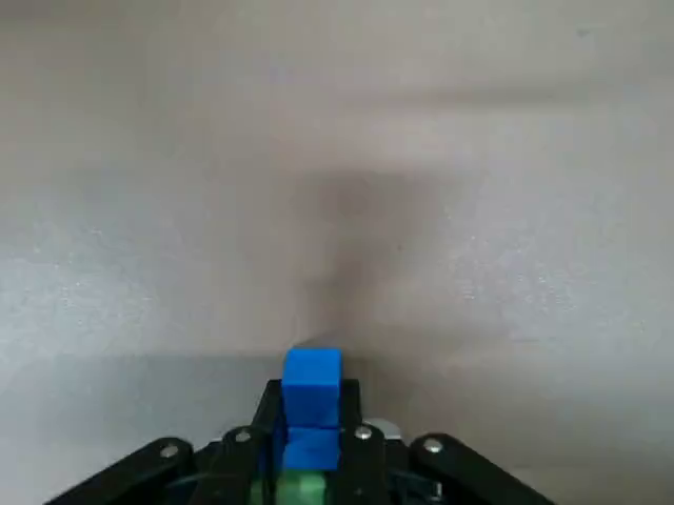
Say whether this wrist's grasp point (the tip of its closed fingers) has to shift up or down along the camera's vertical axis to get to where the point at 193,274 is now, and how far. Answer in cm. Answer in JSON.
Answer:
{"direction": "up", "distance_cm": 4.8}

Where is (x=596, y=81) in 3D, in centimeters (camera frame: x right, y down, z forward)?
(7.5, -5.0, 11.8)

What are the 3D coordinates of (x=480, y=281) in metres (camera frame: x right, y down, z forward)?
(0.049, 0.009, 0.141)

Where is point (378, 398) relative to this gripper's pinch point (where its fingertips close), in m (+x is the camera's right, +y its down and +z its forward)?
(0.024, 0.002, 0.004)

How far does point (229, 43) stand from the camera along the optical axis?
118 millimetres

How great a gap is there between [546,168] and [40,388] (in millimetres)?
207

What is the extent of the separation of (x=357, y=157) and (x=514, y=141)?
4.8cm

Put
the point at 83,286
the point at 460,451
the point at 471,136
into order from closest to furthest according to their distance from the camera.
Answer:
the point at 460,451
the point at 471,136
the point at 83,286

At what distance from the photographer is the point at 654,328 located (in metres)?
0.144

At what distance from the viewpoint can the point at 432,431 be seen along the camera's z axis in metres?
0.164

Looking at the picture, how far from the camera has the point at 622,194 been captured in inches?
5.05

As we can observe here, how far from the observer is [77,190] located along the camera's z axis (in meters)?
0.135

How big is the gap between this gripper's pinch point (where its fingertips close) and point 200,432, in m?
0.055

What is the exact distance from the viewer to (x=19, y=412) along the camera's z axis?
0.555 ft

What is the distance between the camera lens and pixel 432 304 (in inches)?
5.69

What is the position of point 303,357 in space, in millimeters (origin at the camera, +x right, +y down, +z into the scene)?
(-12, 35, 139)

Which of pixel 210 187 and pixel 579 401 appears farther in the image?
pixel 579 401

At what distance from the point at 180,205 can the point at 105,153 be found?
0.028 metres

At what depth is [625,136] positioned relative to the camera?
0.122 meters

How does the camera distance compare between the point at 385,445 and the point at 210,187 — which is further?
the point at 210,187

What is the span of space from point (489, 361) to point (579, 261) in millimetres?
48

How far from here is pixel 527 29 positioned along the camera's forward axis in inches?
4.48

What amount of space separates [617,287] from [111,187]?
17.5 centimetres

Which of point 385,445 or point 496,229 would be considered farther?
point 496,229

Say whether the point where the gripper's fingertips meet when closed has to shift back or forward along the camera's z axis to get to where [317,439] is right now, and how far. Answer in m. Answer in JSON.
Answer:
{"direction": "back", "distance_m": 0.020}

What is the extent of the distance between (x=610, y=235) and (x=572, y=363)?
5.0 centimetres

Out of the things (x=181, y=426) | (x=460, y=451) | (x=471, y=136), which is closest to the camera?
(x=460, y=451)
